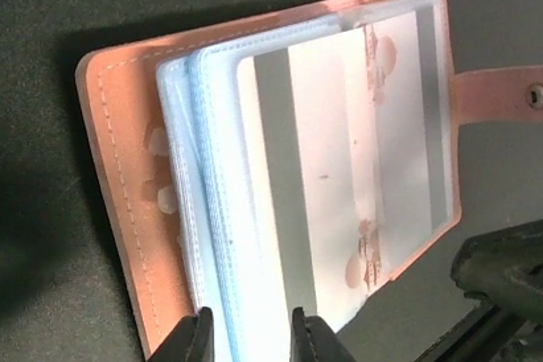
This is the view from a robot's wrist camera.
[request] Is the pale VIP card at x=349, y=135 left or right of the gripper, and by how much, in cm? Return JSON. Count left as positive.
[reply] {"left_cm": -2.8}
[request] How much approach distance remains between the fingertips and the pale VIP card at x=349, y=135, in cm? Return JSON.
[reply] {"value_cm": 7.2}
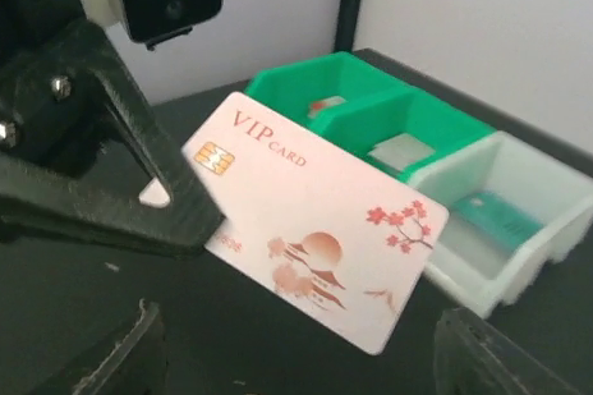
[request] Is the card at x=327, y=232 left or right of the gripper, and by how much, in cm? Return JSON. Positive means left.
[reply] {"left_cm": -0.8}
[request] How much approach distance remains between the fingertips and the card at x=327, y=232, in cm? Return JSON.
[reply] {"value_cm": 5.7}
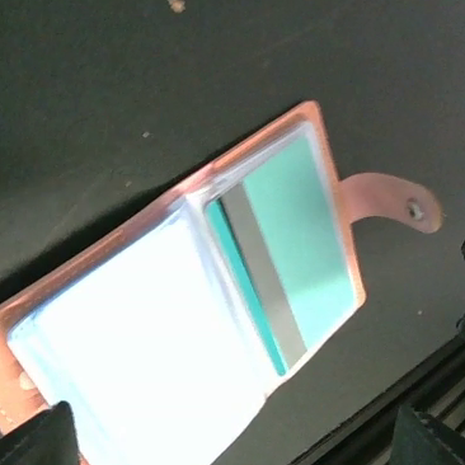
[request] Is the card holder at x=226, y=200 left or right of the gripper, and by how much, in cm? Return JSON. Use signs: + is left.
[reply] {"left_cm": 0.4}
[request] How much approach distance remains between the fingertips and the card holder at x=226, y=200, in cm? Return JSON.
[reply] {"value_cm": 9.3}
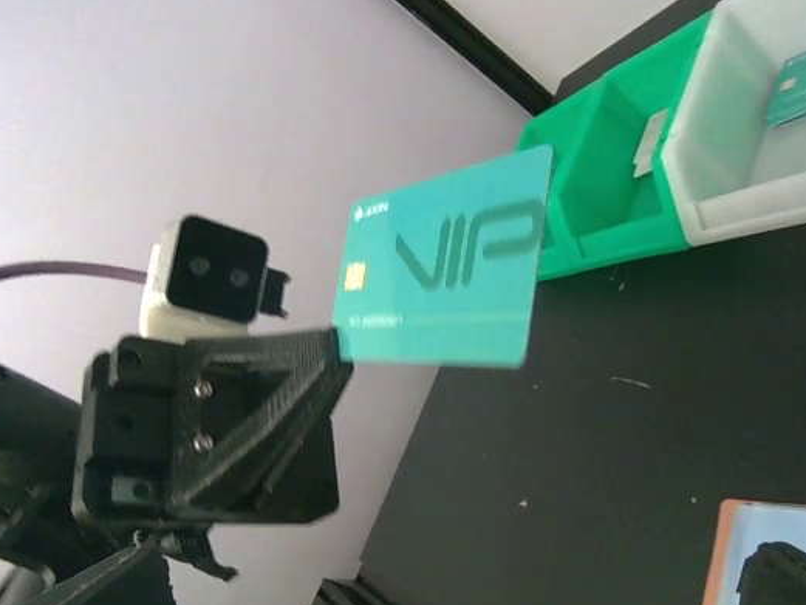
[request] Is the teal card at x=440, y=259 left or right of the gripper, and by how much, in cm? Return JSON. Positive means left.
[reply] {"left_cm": 0.4}
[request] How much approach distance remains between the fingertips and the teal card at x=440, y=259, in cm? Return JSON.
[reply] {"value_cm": 8.9}
